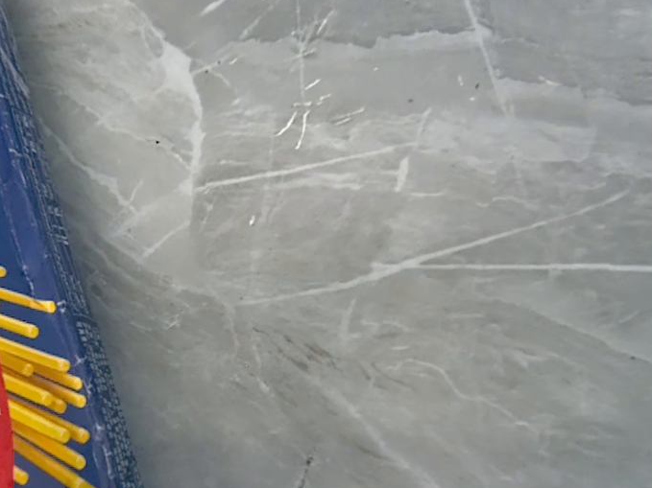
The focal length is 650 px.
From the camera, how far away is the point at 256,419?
0.189m

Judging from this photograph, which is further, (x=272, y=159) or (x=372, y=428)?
(x=272, y=159)

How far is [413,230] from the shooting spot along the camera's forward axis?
8.39 inches

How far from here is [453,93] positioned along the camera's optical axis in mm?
229

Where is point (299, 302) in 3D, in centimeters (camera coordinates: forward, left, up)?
(20.2, 1.0, -1.7)

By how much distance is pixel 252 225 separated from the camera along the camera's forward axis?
208 mm

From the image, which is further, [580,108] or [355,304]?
[580,108]

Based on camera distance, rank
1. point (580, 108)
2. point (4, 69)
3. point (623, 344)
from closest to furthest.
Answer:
1. point (4, 69)
2. point (623, 344)
3. point (580, 108)

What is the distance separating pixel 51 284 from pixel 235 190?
0.228 feet

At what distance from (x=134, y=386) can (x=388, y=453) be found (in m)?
0.077

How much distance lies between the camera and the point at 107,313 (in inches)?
7.62

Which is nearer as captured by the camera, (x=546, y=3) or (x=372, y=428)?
(x=372, y=428)

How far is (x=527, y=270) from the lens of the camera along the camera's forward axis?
8.38 inches

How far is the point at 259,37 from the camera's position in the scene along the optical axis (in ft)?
0.750

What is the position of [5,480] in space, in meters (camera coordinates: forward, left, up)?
(0.137, 0.076, -0.053)

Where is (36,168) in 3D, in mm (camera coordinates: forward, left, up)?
(177, 85, 21)

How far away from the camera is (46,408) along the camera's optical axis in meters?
0.149

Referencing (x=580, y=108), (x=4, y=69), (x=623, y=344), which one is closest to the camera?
(x=4, y=69)

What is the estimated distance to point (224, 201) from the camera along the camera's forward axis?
0.687ft

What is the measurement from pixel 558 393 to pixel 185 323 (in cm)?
10.9

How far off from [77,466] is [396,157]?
133 mm

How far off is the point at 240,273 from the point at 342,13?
9.3 cm

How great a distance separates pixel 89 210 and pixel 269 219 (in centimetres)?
5.9
